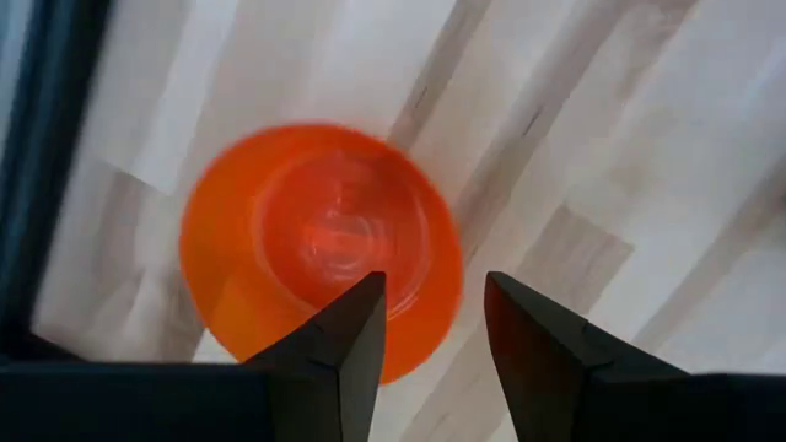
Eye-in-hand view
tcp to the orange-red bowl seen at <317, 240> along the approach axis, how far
The orange-red bowl seen at <317, 240> is 9.3cm ahead.

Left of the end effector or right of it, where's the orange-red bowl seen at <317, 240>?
Should be left.

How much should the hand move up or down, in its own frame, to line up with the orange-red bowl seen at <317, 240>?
It's 2.2cm down in the gripper's frame.

